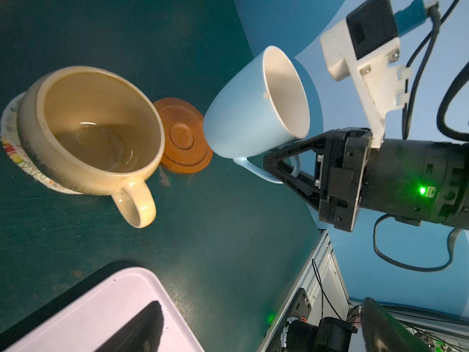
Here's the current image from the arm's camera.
What do the fingertips have to move, sideways, up/down and forward/back, to reach the bare brown wooden coaster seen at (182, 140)? 11.7 centimetres to the left, 2.2 centimetres up and 24.2 centimetres forward to reach the bare brown wooden coaster.
In the image from the wrist camera, what shift lines the gripper up on the mustard cup seen at (99, 131)? Shift 18.2 centimetres to the left and 4.7 centimetres up.
In the end effector's frame, what displacement reaches the light blue cup seen at (252, 113)? You'd move 0.6 centimetres to the left, 6.9 centimetres up and 12.5 centimetres forward.
How much further along its pointing direction must the tool tip go to reach the level of the mustard cup seen at (99, 131)? Approx. 17.2 centimetres.
